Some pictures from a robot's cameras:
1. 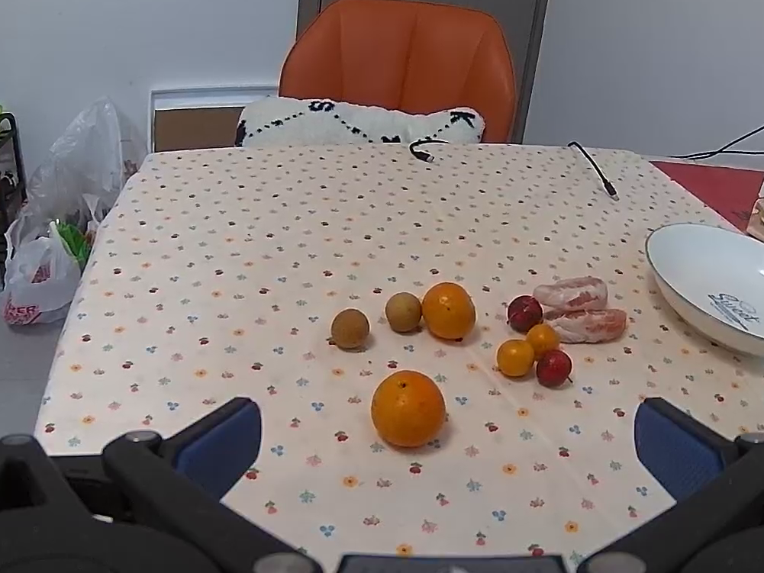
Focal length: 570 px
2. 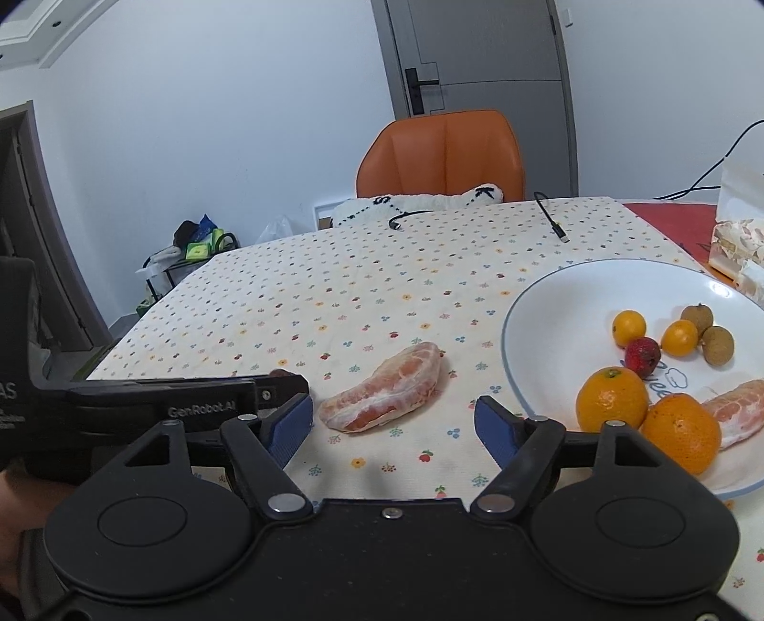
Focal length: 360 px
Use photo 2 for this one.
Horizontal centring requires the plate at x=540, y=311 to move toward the left.
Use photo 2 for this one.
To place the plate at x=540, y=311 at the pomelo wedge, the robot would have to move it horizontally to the left in the image.
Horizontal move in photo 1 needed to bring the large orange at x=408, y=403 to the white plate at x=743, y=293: right.
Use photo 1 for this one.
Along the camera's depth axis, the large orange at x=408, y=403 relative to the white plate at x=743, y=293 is closer.
